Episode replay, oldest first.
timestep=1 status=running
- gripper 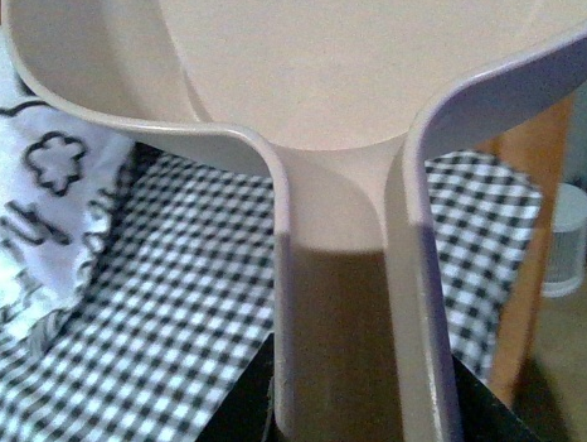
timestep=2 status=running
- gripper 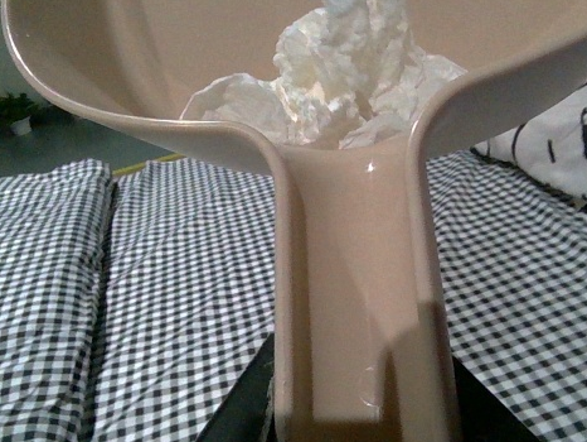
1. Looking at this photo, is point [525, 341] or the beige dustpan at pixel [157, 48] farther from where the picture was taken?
point [525, 341]
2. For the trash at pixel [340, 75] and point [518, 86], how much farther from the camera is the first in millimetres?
roughly 60 mm
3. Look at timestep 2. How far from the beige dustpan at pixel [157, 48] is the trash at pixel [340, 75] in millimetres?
roughly 87 mm
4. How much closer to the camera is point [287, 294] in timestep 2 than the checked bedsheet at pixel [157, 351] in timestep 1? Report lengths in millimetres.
350 mm
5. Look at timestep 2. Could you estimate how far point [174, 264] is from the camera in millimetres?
roughly 922 mm
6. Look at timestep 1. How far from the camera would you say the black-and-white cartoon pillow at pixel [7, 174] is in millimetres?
roughly 481 mm
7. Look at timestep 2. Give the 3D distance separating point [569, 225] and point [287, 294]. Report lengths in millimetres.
roughly 786 mm
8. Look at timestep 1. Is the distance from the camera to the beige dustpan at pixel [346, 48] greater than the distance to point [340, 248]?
yes
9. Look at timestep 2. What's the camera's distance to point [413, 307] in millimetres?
roughly 81 mm
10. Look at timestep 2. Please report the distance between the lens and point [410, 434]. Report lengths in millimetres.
roughly 75 mm
